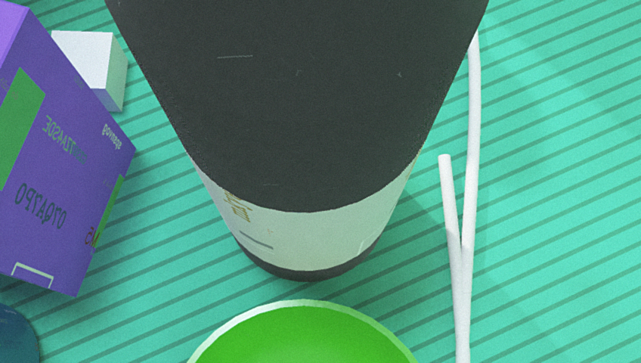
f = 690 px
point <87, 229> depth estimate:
34.5 cm
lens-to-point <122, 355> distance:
34.9 cm
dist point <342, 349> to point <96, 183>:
14.6 cm
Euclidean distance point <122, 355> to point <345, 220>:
17.7 cm
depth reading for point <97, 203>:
34.8 cm
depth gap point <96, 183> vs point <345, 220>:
10.6 cm
